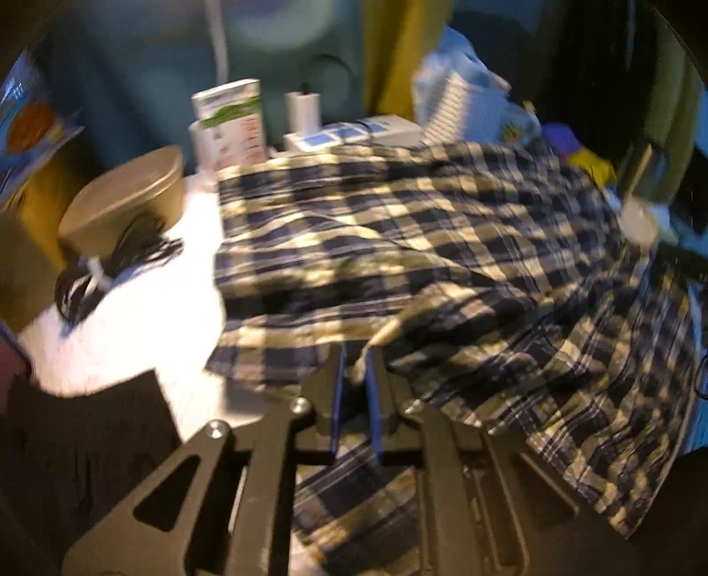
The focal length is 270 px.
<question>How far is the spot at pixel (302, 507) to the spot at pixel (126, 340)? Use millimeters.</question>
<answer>My estimate is 174 millimeters.</answer>
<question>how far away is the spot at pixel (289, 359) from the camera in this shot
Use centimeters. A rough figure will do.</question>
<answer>Its depth is about 15 centimeters.</answer>
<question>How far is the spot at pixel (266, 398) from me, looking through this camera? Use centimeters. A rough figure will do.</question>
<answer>14 centimeters or so.</answer>
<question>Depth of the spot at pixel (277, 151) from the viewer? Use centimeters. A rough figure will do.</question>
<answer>It's roughly 32 centimeters from the lens.</answer>
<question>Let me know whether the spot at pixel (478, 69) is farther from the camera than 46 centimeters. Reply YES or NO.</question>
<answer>NO</answer>
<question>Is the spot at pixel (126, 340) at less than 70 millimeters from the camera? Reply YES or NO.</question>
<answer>NO</answer>
